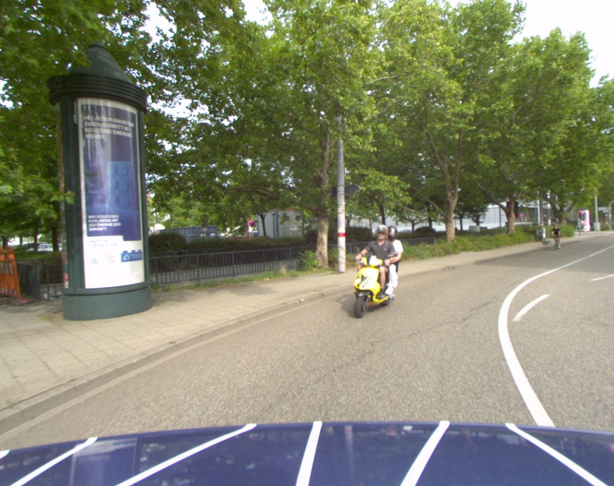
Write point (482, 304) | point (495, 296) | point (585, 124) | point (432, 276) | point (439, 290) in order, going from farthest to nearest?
point (585, 124) > point (432, 276) > point (439, 290) > point (495, 296) > point (482, 304)

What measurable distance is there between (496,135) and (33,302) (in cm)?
1910

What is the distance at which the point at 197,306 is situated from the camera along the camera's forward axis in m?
8.53

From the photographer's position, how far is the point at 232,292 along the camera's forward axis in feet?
33.6

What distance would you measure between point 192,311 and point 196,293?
231 centimetres

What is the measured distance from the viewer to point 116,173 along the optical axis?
24.0 feet

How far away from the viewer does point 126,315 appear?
7421 mm

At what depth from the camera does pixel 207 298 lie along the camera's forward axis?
9.55 meters

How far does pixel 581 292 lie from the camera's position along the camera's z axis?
30.1 feet

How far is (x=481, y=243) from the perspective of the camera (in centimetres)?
2422

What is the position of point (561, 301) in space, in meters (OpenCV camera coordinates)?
(5.79, 1.31, 8.33)

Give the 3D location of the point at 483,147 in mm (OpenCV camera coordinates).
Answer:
(9245, -4982, 19093)

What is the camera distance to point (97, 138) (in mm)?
6753

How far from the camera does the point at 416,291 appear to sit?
10477 mm

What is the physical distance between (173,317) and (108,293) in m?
1.24

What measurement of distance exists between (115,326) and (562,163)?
3616cm

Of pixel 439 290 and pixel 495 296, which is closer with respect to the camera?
pixel 495 296

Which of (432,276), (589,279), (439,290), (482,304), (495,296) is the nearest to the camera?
(482,304)

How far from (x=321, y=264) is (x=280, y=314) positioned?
276 inches

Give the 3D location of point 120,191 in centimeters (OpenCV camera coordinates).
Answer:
(-341, -95, 703)

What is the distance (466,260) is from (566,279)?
7.25m

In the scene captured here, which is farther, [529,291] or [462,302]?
[529,291]

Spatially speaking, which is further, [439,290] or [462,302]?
[439,290]
